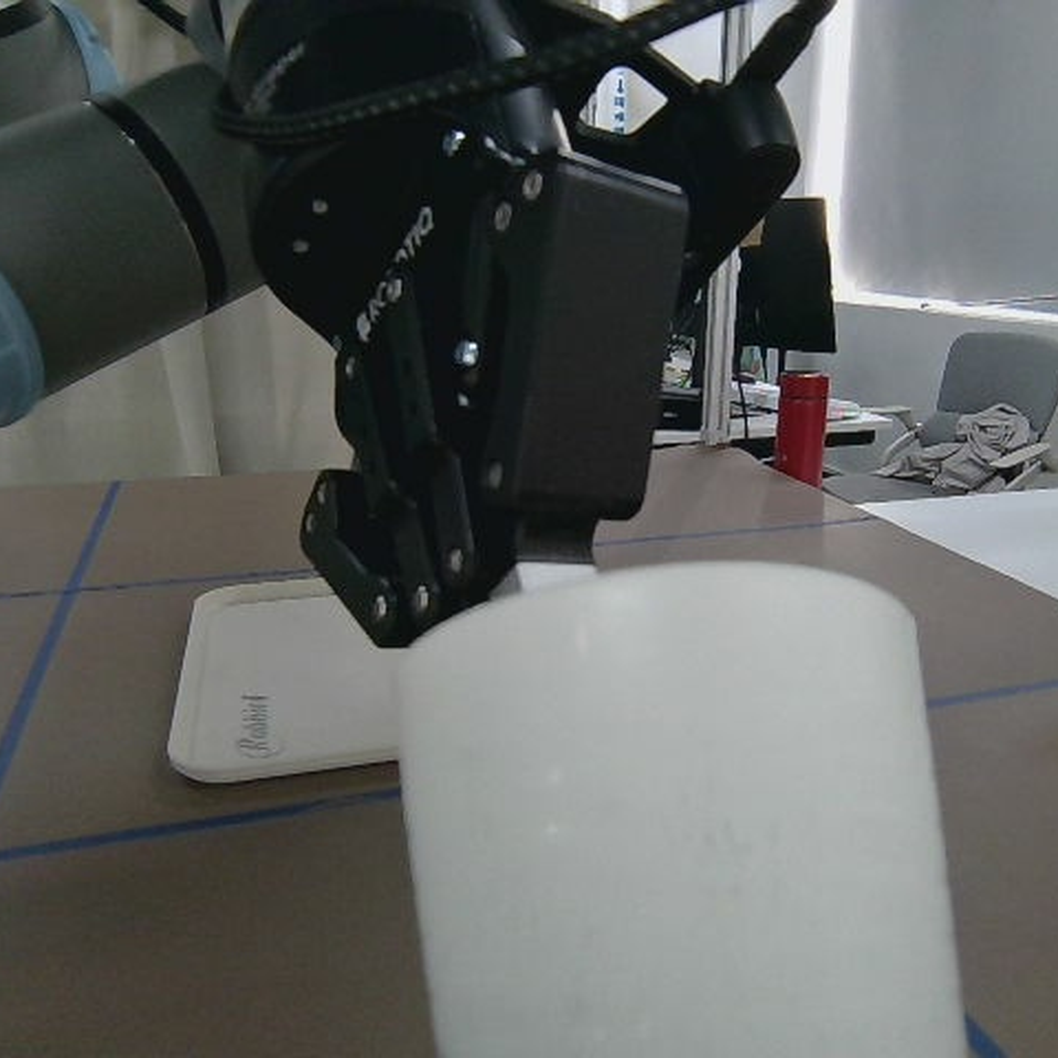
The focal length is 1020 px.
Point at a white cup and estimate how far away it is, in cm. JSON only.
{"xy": [666, 770], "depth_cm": 12.1}
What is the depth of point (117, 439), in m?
1.691
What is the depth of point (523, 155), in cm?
19.3
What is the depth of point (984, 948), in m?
0.448
